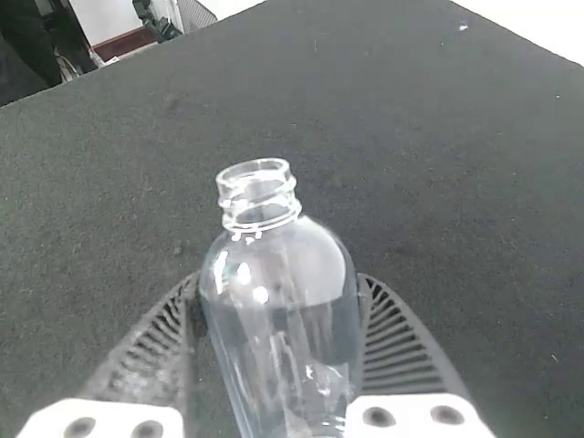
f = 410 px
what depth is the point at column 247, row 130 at ~32cm
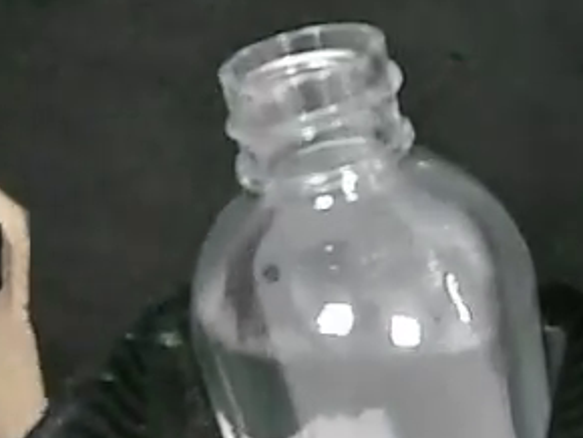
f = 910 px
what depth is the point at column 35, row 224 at ~14cm
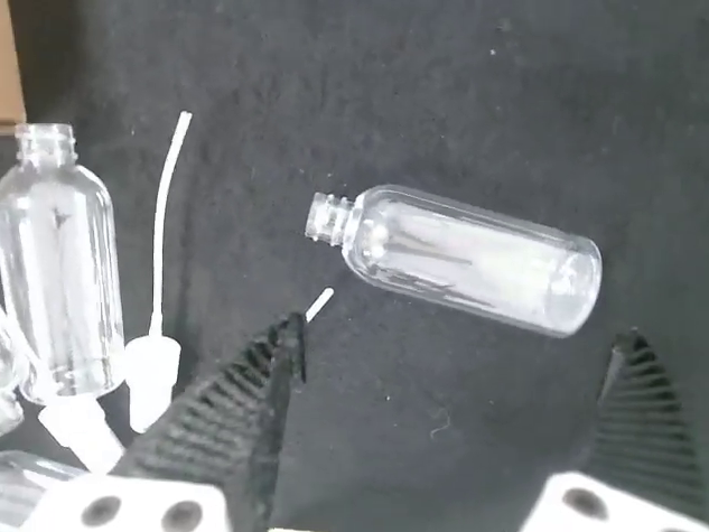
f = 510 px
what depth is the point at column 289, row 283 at ~23cm
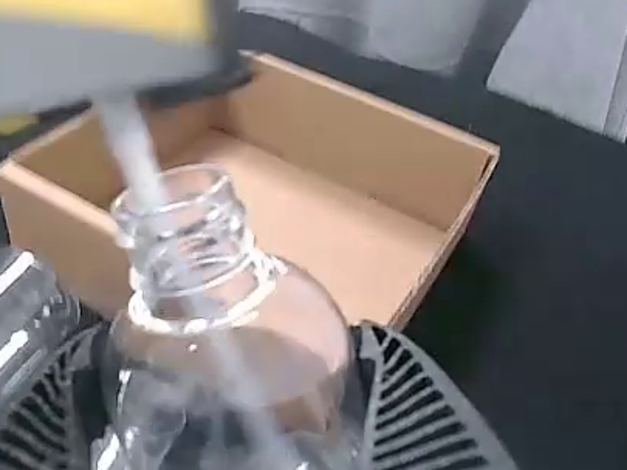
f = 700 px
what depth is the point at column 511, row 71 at ~59cm
